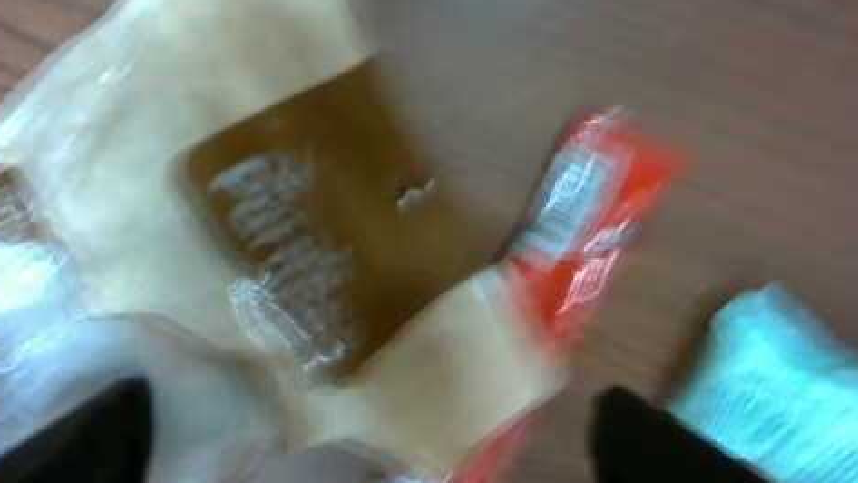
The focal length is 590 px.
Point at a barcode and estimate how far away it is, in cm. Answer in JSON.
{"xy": [575, 184], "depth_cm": 17.8}
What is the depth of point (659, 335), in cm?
19.1
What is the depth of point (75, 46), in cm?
15.9
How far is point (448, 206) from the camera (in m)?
0.177
